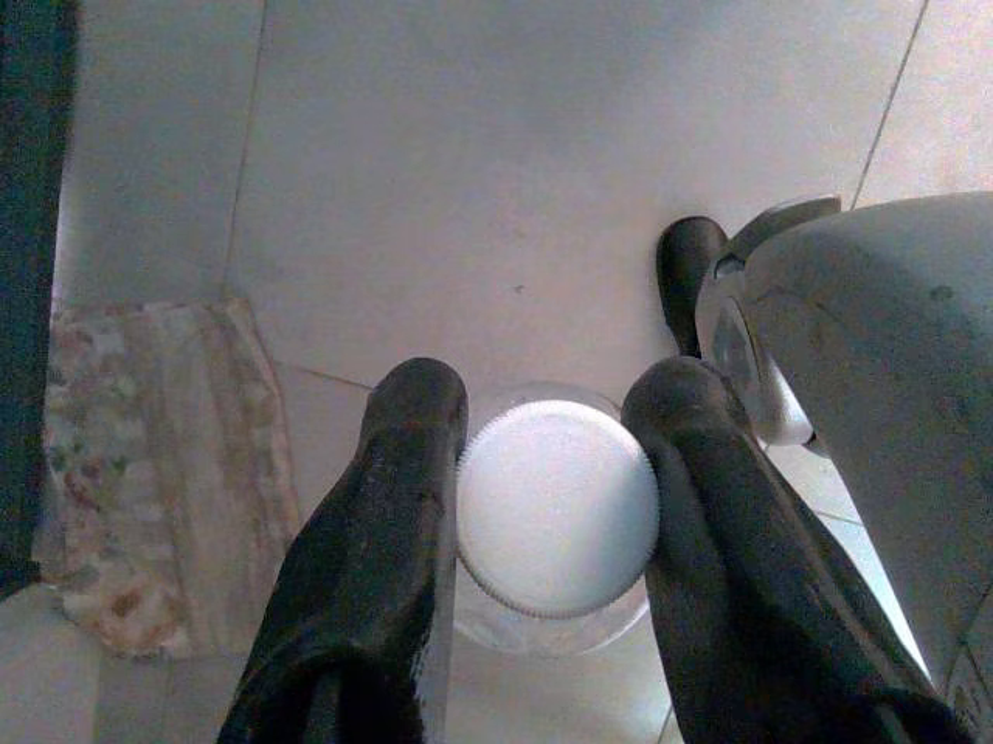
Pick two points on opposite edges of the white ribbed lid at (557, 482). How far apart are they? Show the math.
True span ≈ 2.8 cm
Edge pixels: (557, 400), (557, 619)
Span in pixels = 619 - 400 = 219 px
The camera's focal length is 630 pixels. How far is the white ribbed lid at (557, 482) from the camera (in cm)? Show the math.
Depth = focal length * true span / span in pixels = 630 * 2.8 / 219 = 8.1 cm
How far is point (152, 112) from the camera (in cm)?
62.6
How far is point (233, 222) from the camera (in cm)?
64.1
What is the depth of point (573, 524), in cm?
8.0
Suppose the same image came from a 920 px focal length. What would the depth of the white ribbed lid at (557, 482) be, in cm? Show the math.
Depth = focal length * true span / span in pixels = 920 * 2.8 / 219 = 11.8 cm
